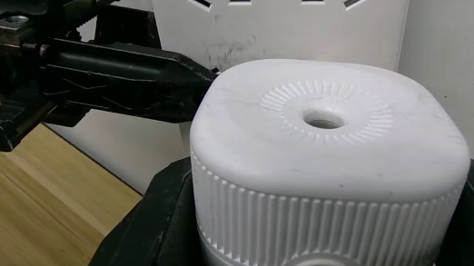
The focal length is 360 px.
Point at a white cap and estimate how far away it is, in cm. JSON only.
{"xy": [330, 171], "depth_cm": 6.0}
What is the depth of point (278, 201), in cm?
6.0
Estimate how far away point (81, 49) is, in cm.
12.1
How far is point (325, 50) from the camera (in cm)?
12.4
